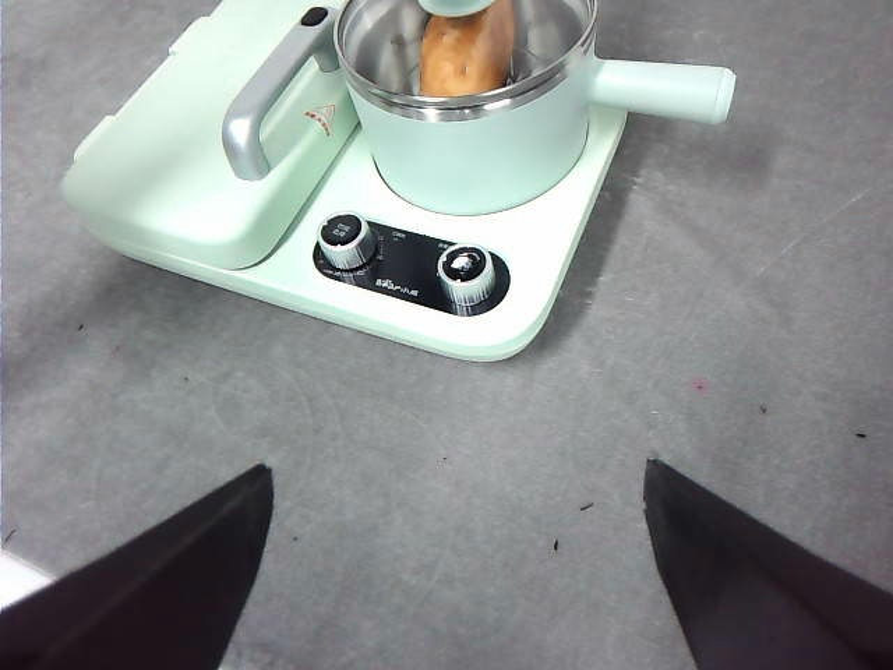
Q1. Shift needed to aim at the potato, excluding any forward motion? No need to be exact.
A1. Left by 2 millimeters, up by 90 millimeters

Q2. If we only count the gripper's forward direction, how far is the potato from the fingertips? No need to be exact.
A2. 311 millimeters

Q3. Looking at the image, how far left or right of the fingertips is the steamer? No need to be exact.
A3. Right by 10 millimeters

Q4. Teleop check — nudging the hand 500 millimeters forward, would it still be short of the steamer? True or false?
A4. False

Q5. Find how much the steamer is above or below the end effector axis, per the wrist camera. No need to be exact.
A5. Up by 41 millimeters

